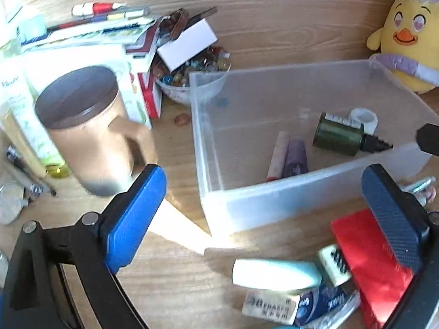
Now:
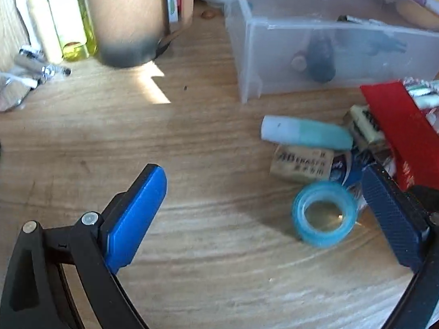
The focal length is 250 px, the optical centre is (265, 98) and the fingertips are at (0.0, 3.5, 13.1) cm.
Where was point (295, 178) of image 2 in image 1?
[263, 319]
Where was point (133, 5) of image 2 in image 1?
[96, 152]
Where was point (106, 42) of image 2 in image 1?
[80, 178]
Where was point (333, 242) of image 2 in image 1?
out of view
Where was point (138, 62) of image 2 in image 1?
[115, 193]
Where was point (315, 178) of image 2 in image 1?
[280, 322]
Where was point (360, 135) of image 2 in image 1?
[327, 276]
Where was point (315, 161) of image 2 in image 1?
[280, 307]
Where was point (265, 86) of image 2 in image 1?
[236, 222]
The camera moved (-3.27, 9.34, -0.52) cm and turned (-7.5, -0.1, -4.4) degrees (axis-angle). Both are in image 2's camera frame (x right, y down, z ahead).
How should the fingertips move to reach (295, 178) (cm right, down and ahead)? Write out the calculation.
Same point in image 1: (263, 319)
Lens distortion: too large to triangulate
Depth ≈ 15.8 cm
Right of the camera ≈ 2.0 cm
Down from the camera ≈ 5.3 cm
Offset = (right, down, depth) - fingertips = (2.0, 5.3, 15.8) - (0.0, 3.5, 13.1) = (2.0, 1.8, 2.7) cm
Would closing now pinch that exact spot? no
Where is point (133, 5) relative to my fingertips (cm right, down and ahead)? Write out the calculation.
Same point in image 1: (96, 152)
Lens distortion: too large to triangulate
Depth ≈ 18.5 cm
Right of the camera ≈ -11.5 cm
Down from the camera ≈ -8.2 cm
Offset = (right, down, depth) - fingertips = (-11.5, -8.2, 18.5) - (0.0, 3.5, 13.1) = (-11.5, -11.7, 5.4) cm
Would closing now pinch that exact spot? no
